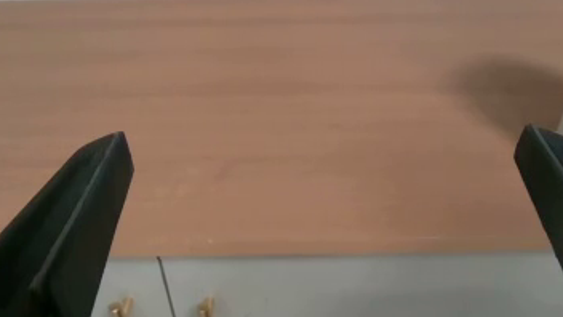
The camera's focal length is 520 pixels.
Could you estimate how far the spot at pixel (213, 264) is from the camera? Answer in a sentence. It's about 17.3in away.
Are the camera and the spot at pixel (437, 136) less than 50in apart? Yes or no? yes
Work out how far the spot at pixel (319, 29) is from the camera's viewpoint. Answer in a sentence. It's 30.2in away.
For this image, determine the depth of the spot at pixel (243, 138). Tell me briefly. 21.8in from the camera.
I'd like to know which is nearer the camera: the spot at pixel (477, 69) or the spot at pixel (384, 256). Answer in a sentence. The spot at pixel (384, 256) is closer.
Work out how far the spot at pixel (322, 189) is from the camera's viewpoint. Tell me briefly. About 19.1in from the camera.
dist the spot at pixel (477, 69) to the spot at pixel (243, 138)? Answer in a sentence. The distance is about 12.7in.
